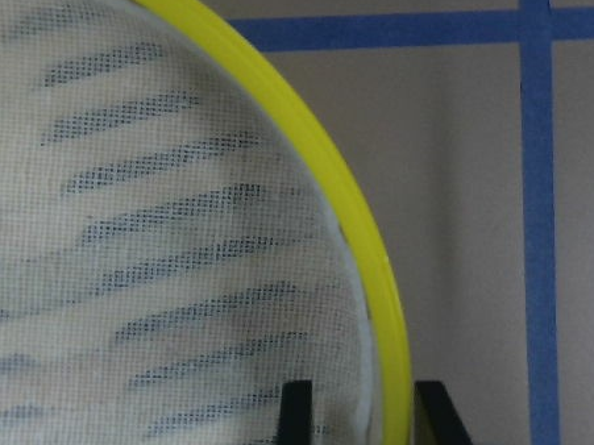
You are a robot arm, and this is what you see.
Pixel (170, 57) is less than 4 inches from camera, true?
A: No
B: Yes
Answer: A: No
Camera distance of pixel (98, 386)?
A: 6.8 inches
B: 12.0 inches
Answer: A: 6.8 inches
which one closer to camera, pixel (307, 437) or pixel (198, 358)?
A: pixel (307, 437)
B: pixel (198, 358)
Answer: A: pixel (307, 437)
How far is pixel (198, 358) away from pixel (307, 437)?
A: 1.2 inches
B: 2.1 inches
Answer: B: 2.1 inches
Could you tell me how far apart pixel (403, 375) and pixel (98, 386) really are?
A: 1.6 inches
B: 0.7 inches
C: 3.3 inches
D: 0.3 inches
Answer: C: 3.3 inches
